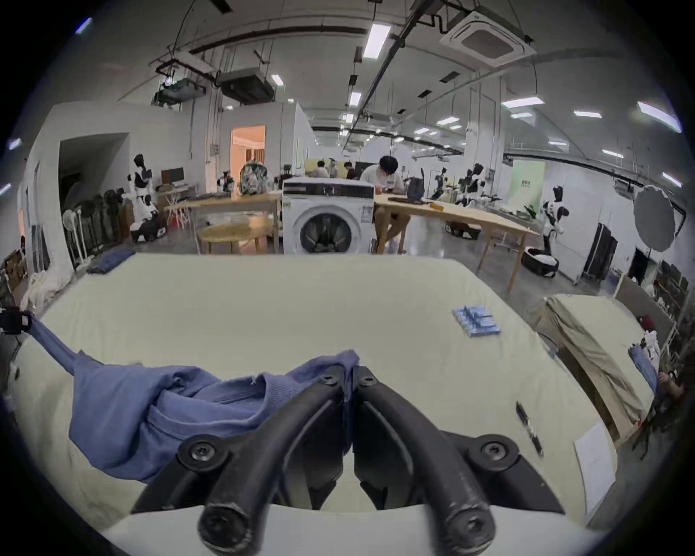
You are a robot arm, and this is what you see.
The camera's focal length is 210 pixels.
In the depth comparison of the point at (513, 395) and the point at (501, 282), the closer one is the point at (513, 395).
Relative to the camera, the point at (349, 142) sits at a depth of 6.89 m.
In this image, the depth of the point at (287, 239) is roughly 1.36 m.
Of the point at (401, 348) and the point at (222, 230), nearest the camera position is the point at (401, 348).
